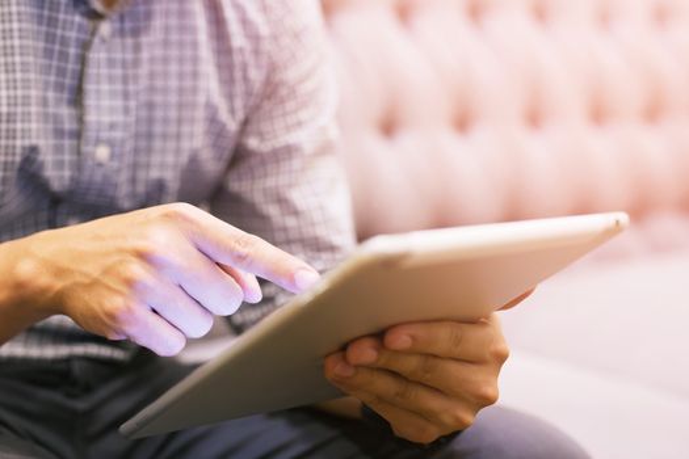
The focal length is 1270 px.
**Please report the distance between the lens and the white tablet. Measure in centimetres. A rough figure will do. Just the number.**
60

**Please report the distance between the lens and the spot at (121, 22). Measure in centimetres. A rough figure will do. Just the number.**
84

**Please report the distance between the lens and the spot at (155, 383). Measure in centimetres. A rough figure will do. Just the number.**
84

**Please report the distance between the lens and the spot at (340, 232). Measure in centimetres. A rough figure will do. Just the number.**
90

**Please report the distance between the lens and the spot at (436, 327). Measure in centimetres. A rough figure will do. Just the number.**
65

